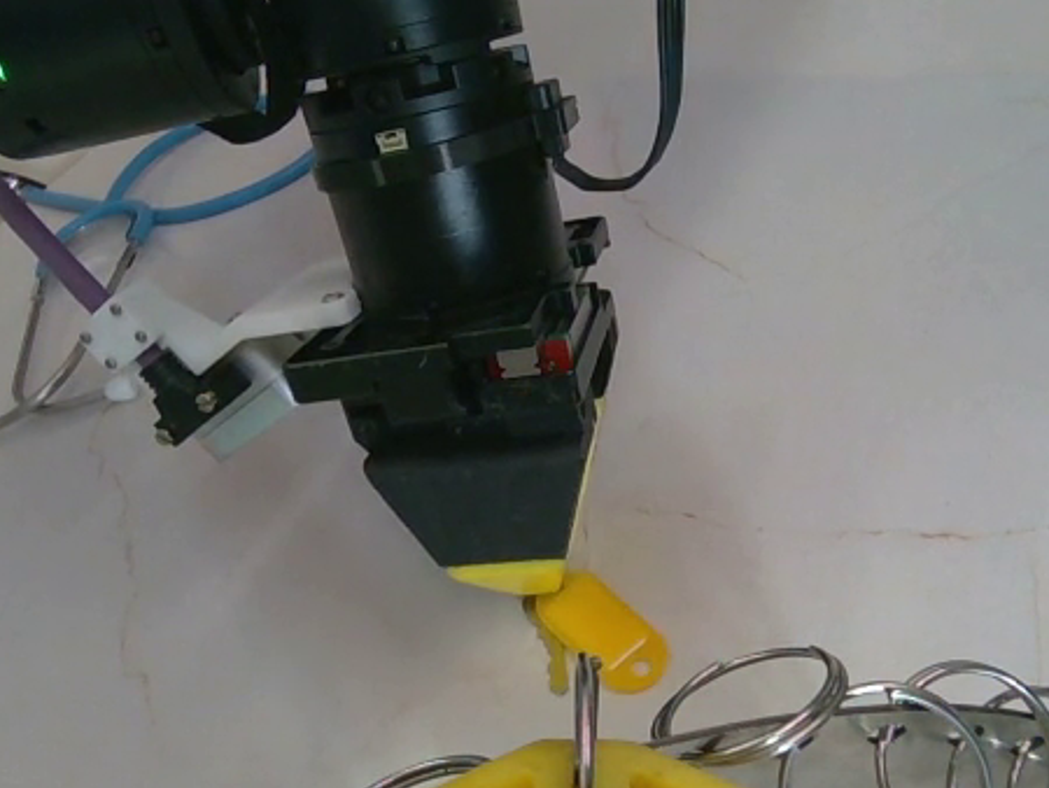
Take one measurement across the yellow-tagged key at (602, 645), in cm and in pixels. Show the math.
Actual size ≈ 3.7 cm
Edge pixels: (581, 573), (616, 692)
Apparent size = sqrt((616 - 581)^2 + (692 - 573)^2) = 124 px
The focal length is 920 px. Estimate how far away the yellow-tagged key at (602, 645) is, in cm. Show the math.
Depth = focal length * actual size / apparent size = 920 * 3.7 / 124 = 27.5 cm
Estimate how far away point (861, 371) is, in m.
0.323
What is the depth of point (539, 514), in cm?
23.1
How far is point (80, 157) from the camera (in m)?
0.624
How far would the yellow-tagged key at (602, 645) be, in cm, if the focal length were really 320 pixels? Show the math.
Depth = focal length * actual size / apparent size = 320 * 3.7 / 124 = 9.5 cm
